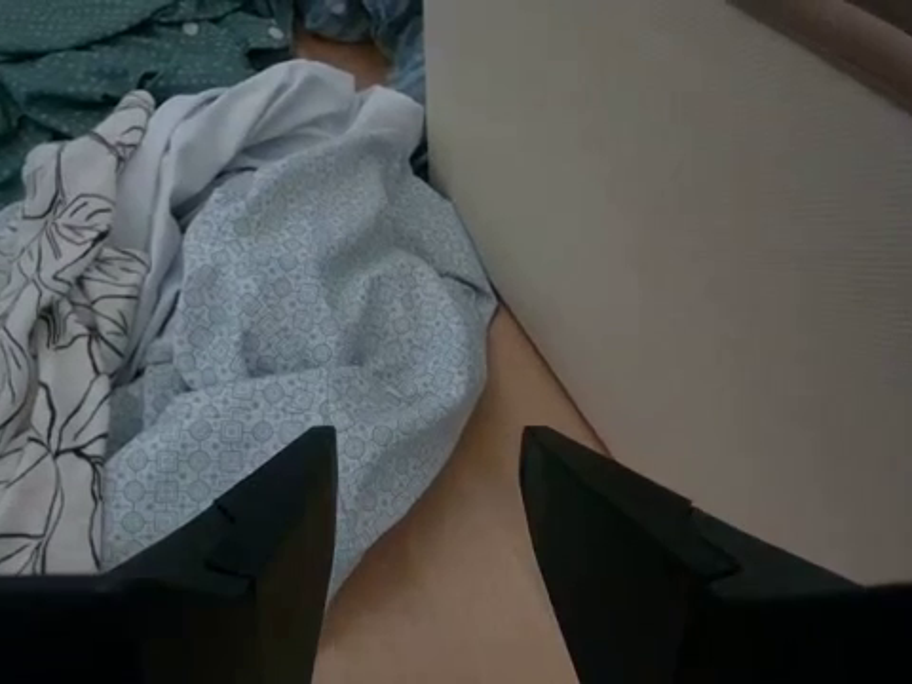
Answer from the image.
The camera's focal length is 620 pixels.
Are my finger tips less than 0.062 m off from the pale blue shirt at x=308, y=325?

nope

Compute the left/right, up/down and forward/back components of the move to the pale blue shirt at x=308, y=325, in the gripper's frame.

0.034 m left; 0.022 m down; 0.132 m forward

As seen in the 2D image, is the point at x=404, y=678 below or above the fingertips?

below

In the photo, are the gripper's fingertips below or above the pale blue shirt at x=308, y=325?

below

